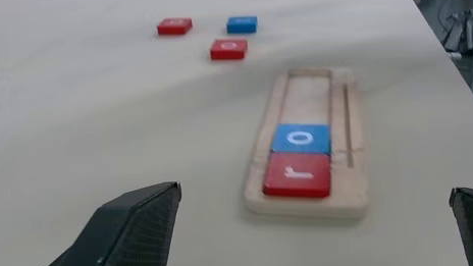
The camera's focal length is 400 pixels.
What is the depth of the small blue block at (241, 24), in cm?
38.7
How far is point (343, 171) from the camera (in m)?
0.193
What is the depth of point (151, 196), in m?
0.085
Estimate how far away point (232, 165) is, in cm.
22.0
